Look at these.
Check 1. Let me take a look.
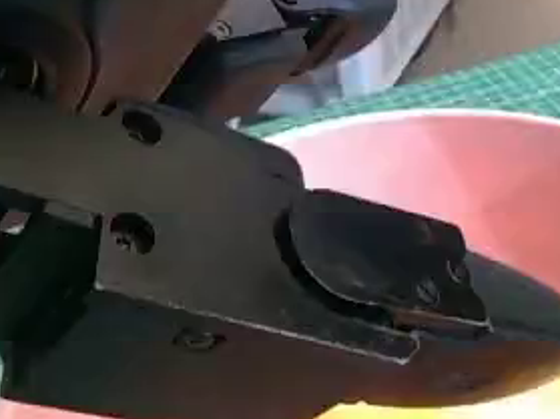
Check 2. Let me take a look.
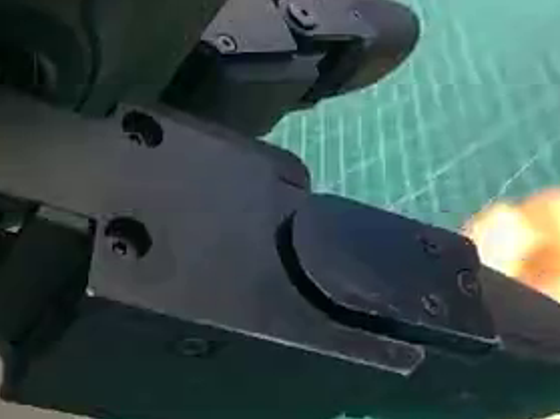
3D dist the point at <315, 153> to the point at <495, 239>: 0.159 m
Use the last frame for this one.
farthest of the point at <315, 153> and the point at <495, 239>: The point at <315, 153>
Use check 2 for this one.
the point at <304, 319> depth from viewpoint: 0.076 m
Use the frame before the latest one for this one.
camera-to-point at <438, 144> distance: 0.269 m
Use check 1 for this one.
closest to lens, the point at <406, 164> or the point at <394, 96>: The point at <406, 164>
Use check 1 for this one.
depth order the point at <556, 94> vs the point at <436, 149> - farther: The point at <556, 94>
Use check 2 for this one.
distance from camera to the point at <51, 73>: 0.071 m
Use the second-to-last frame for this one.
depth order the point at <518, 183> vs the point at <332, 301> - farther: The point at <518, 183>
